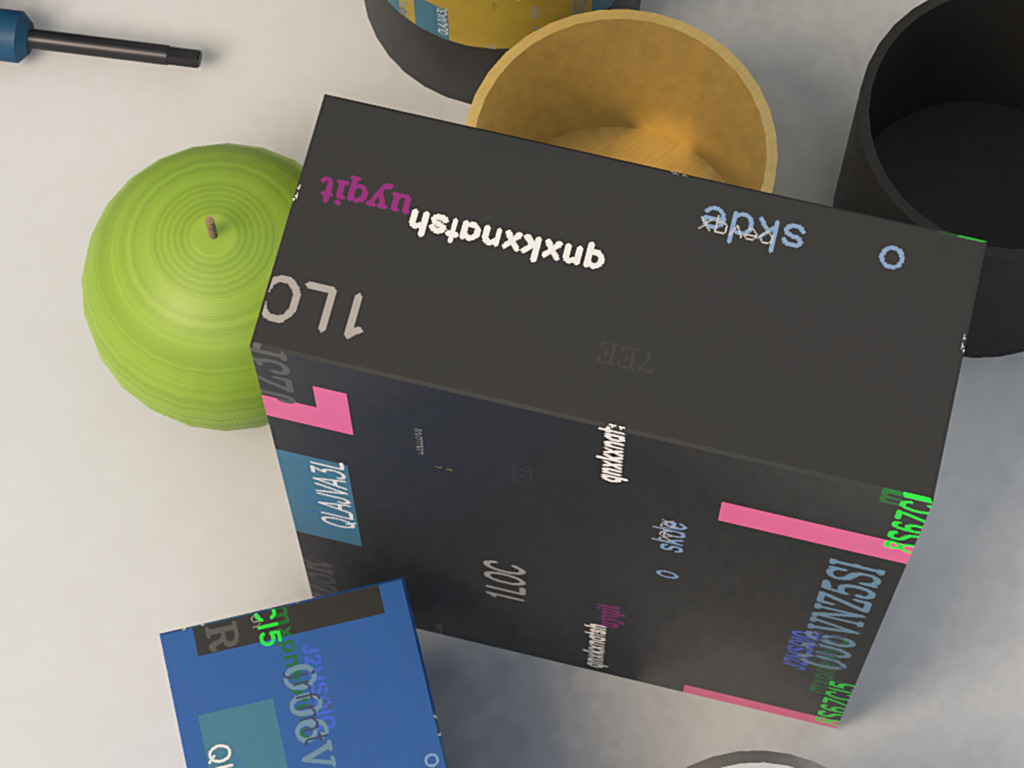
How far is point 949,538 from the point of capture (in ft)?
2.783

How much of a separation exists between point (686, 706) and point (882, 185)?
0.520 feet

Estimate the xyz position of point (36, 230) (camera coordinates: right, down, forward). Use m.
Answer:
(-0.144, -0.047, 0.883)

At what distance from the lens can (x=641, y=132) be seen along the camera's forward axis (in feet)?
2.918

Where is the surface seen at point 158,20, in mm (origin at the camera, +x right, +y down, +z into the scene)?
(-110, -113, 908)

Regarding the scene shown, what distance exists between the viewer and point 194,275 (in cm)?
79.7

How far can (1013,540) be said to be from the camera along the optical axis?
2.782ft

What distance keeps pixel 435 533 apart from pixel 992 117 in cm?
25.2

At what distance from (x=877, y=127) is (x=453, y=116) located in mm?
130

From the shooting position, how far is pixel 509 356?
0.643 m

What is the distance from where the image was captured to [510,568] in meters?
0.758

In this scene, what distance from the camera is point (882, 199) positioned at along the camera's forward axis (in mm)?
809

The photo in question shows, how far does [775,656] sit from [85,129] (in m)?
0.279

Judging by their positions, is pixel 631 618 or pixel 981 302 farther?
pixel 981 302

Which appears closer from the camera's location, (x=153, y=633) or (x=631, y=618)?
(x=631, y=618)

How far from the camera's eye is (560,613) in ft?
2.581

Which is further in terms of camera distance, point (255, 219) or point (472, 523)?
point (255, 219)

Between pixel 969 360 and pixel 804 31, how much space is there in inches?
4.67

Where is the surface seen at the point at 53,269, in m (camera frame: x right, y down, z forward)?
(-0.139, -0.035, 0.879)

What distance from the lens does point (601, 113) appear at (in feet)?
2.890

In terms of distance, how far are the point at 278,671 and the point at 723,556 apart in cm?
12.7
